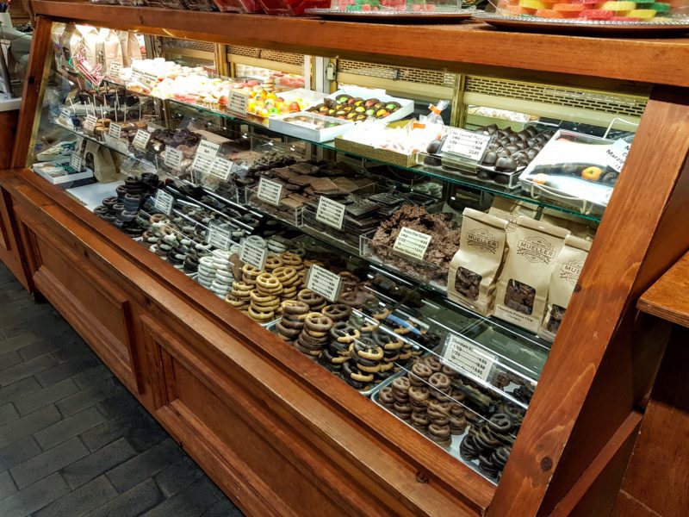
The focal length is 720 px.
the glass shelf at (418,171) depth estimate ... 6.8 feet
viewer distance to the glass display case at (349,221) ... 7.3 feet
